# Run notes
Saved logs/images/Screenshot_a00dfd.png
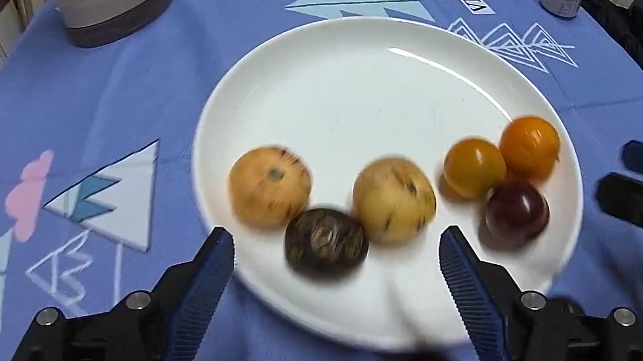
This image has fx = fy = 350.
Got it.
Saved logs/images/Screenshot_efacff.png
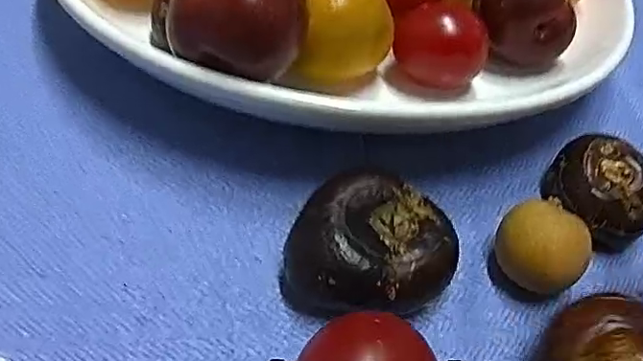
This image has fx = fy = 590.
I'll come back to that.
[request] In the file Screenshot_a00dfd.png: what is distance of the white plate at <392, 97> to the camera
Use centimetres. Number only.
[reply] 26.8
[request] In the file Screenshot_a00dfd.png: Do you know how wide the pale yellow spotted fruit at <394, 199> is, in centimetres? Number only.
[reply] 4.3
